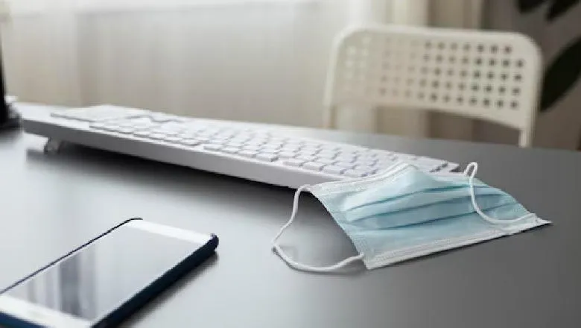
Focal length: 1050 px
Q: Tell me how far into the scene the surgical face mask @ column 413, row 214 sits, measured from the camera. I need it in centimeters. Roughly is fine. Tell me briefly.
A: The depth is 85 cm.
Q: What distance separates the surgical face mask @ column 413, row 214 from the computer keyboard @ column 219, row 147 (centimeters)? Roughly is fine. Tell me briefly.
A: Around 23 cm.
